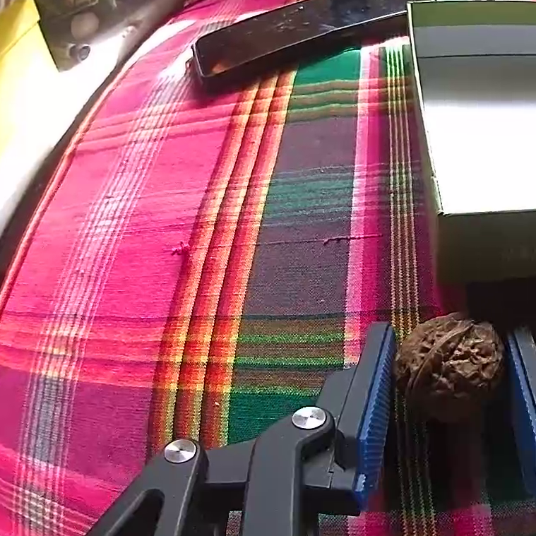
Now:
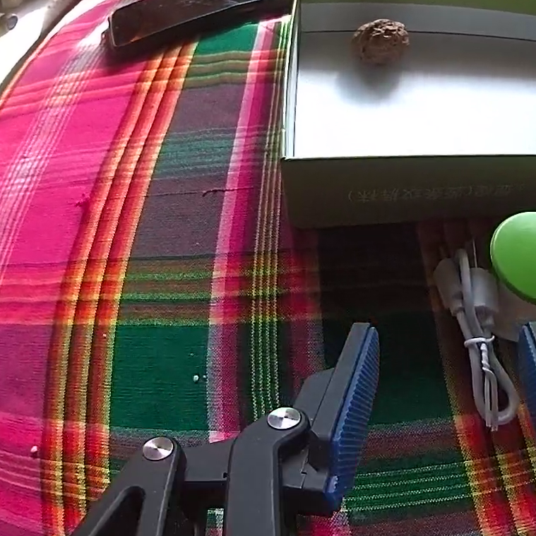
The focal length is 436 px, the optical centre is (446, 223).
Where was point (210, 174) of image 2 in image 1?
[329, 219]
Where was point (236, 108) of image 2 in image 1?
[351, 144]
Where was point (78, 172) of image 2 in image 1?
[172, 216]
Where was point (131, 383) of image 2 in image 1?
hidden
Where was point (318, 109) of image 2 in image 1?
[450, 146]
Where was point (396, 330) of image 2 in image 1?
out of view
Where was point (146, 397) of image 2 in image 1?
hidden
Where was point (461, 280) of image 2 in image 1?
out of view
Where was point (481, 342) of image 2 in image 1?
out of view
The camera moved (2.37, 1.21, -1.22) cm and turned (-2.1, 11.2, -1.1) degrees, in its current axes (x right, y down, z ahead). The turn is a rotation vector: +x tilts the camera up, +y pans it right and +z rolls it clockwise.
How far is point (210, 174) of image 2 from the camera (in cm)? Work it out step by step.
In image 1: (329, 219)
Lens distortion: too large to triangulate
Estimated depth ≈ 16.1 cm
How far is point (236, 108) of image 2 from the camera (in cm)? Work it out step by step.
In image 1: (351, 144)
Lens distortion: too large to triangulate
Estimated depth ≈ 18.7 cm
